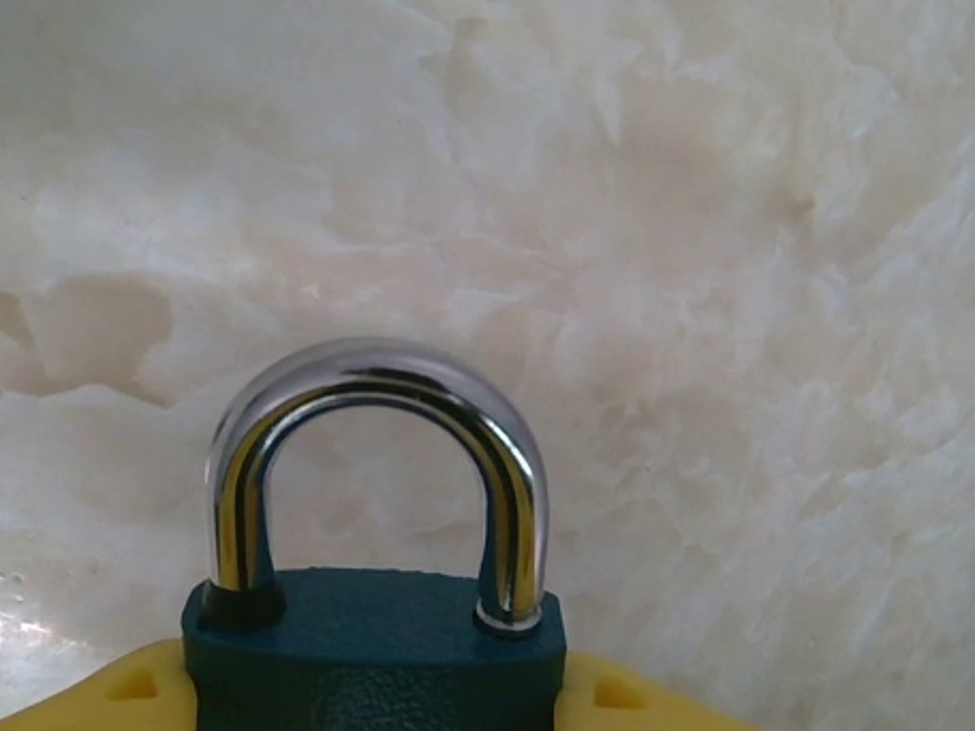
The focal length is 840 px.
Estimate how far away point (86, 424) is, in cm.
17.9
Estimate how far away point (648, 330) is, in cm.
24.7
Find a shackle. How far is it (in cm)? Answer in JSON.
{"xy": [347, 372], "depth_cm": 7.5}
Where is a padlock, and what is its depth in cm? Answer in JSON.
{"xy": [375, 704], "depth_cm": 7.6}
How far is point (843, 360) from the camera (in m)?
0.295
